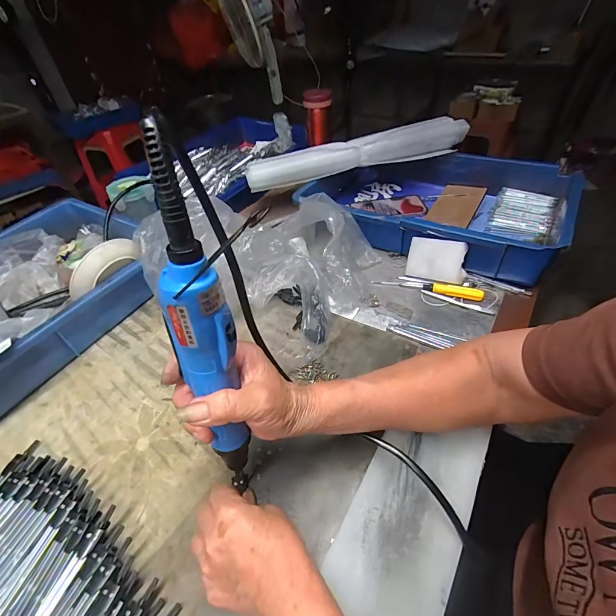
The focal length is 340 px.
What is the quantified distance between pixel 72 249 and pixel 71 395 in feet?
1.013

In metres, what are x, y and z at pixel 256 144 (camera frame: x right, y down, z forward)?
(-0.135, -0.434, 0.890)

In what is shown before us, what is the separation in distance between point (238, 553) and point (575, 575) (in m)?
0.232

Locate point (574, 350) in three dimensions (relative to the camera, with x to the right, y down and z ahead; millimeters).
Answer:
(188, 30, 237)

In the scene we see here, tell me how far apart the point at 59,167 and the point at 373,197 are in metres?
1.838

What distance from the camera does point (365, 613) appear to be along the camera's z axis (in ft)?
0.827

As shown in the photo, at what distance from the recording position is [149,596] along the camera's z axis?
27.3cm

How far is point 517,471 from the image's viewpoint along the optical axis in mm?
459

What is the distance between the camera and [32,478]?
1.086 feet

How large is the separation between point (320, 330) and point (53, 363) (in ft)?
1.163

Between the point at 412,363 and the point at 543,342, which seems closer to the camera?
the point at 543,342

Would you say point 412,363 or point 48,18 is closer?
point 412,363

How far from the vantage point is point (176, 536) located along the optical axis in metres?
0.312

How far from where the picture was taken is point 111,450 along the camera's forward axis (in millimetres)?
377

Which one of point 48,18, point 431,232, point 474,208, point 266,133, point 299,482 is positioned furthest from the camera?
point 48,18

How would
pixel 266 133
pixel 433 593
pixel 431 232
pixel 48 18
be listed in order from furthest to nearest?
pixel 48 18, pixel 266 133, pixel 431 232, pixel 433 593

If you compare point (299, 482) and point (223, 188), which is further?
point (223, 188)

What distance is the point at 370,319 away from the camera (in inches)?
18.94

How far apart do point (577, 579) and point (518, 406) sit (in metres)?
0.116

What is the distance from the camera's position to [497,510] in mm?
453

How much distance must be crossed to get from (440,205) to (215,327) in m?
0.570

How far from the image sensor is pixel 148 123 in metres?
0.156

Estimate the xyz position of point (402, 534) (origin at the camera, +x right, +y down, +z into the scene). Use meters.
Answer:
(0.081, 0.193, 0.288)
